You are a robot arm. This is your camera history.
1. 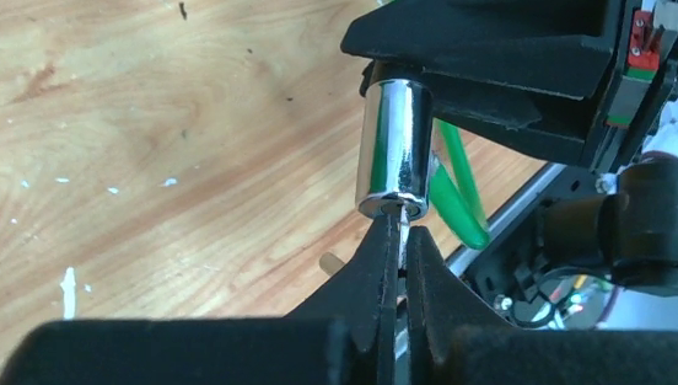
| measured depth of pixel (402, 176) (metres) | 0.146 |
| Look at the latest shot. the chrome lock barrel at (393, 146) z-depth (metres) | 0.150 |
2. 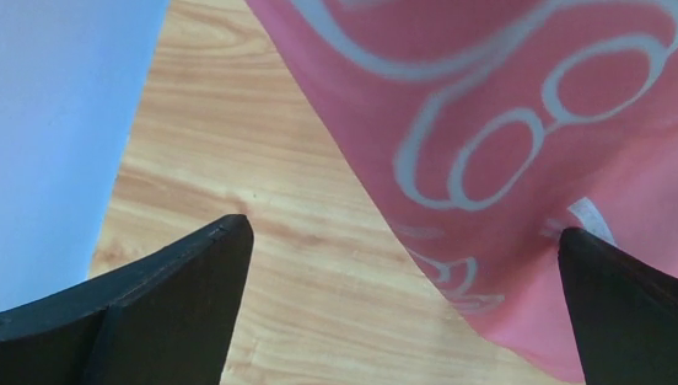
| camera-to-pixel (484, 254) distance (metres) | 0.126 |
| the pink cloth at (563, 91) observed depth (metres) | 0.094 |
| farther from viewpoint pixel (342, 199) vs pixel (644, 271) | pixel (342, 199) |
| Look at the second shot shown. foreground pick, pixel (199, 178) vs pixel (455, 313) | pixel (455, 313) |
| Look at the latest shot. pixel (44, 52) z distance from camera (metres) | 0.380 |
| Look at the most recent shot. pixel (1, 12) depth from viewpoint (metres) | 0.354 |
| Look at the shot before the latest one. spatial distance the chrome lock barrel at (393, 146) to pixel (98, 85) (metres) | 0.179 |
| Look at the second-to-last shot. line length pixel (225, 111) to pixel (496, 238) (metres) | 0.227 |
